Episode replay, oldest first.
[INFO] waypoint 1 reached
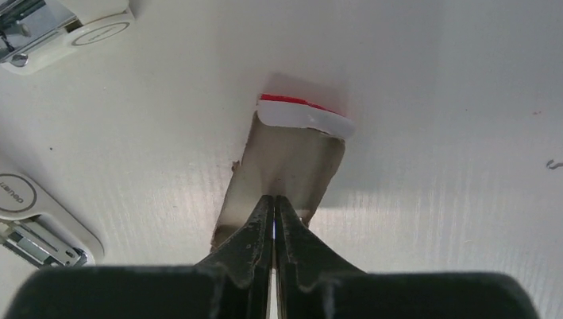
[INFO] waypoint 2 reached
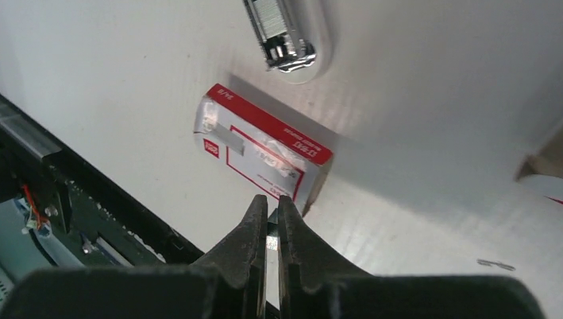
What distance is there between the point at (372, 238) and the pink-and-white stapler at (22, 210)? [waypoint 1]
160 millimetres
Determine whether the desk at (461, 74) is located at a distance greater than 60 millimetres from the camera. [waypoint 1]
yes
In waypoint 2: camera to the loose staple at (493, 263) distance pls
134 millimetres
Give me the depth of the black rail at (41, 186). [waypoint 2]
349 millimetres
